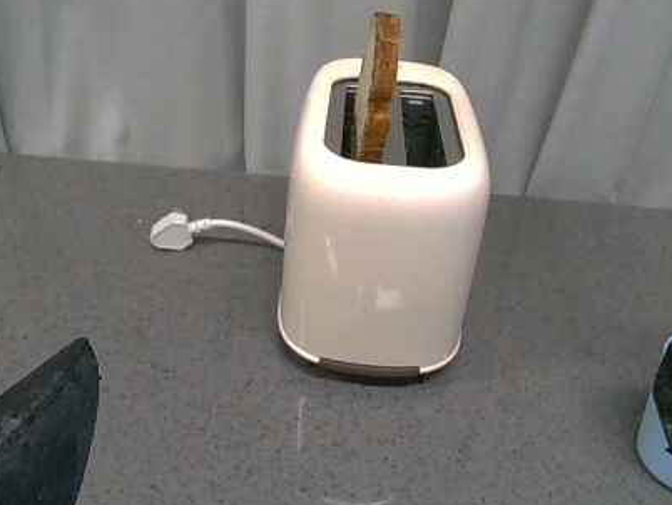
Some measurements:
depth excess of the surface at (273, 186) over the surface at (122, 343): 20.9 centimetres
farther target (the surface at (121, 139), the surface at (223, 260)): the surface at (121, 139)
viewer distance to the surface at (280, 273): 58.2 centimetres
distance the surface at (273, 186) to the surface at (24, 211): 24.9 centimetres
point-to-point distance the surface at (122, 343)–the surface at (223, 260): 12.8 centimetres
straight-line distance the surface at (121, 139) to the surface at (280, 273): 27.6 centimetres
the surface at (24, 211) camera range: 63.7 centimetres
